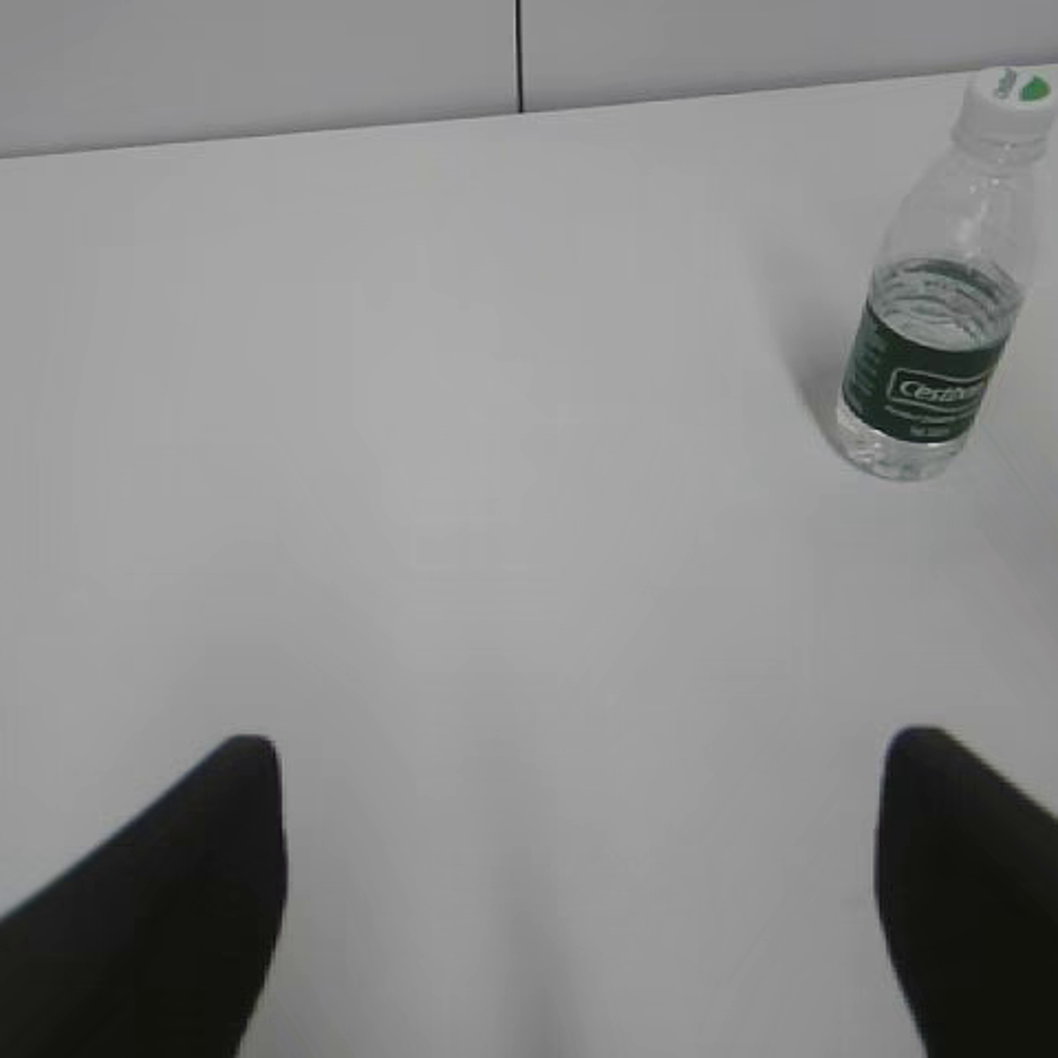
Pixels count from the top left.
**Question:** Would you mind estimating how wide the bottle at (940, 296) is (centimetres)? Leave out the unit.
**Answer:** 5.6

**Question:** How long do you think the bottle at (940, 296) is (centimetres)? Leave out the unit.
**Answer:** 17.4

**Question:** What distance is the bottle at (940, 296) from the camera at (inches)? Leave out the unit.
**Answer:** 16.6

